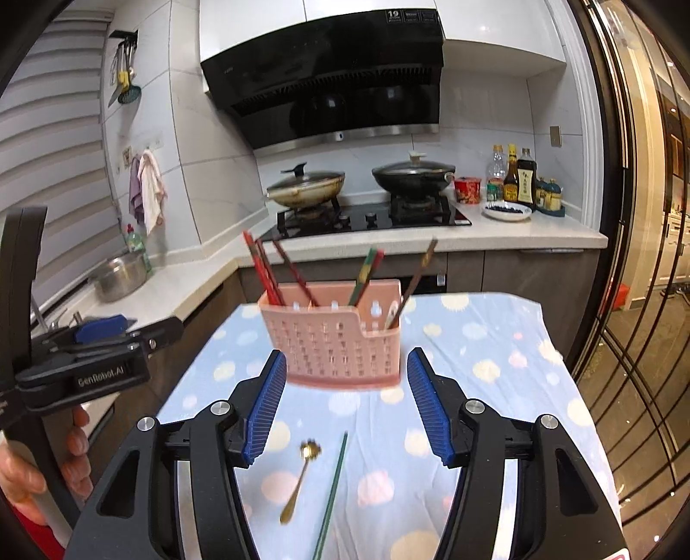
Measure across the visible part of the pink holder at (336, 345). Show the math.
Actual size ≈ 15.7 cm
Opposite edges: (328, 282), (332, 388)
Size in pixels = √((332 - 328)² + (388 - 282)²) = 106 px
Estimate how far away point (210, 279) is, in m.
0.705
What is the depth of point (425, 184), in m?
0.839
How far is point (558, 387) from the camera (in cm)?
29.4
